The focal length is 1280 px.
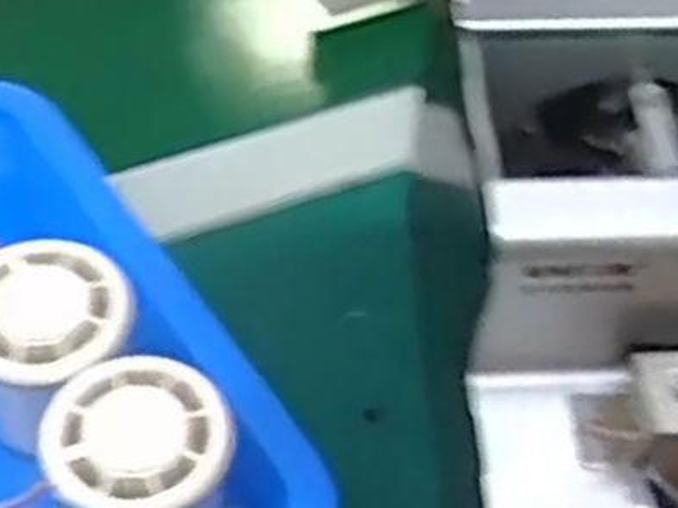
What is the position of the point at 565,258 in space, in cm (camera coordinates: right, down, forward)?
(6.3, 0.1, 35.4)

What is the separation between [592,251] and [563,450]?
0.227ft

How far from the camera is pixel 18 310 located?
43.3 centimetres

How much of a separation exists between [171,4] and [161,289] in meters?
1.270

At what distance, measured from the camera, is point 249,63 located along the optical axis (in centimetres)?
177.4

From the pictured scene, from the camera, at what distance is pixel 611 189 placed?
0.356 m

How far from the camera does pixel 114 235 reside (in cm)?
49.2

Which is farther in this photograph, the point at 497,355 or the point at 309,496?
the point at 309,496

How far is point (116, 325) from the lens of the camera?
436 millimetres

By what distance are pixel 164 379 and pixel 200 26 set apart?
1.382m

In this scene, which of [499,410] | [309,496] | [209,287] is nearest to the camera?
[499,410]

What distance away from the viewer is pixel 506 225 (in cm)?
35.2

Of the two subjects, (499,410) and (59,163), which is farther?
(59,163)

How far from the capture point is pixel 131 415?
16.16 inches

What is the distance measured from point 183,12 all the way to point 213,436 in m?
1.385

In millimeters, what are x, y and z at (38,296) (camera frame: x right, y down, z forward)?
(-101, 14, 436)

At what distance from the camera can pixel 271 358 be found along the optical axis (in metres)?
0.499

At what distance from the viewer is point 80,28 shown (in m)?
1.666

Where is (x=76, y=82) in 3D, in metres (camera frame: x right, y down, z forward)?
(-0.349, -0.229, 1.713)

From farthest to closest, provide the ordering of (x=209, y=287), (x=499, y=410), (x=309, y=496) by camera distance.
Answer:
1. (x=209, y=287)
2. (x=309, y=496)
3. (x=499, y=410)

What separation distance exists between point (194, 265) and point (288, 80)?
124.0cm

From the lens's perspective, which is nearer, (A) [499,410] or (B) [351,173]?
(A) [499,410]

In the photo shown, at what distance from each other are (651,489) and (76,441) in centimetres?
17.6
